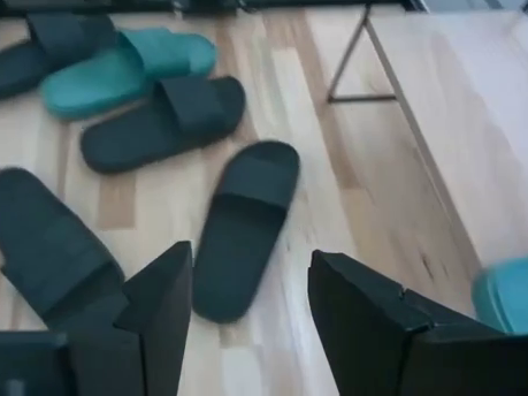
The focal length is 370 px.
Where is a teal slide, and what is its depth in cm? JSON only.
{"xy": [155, 54], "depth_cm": 51.4}
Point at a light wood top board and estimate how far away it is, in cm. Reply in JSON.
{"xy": [490, 90], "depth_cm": 38.5}
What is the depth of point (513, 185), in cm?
32.8
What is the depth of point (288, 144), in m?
0.488
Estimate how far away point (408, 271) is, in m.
0.440
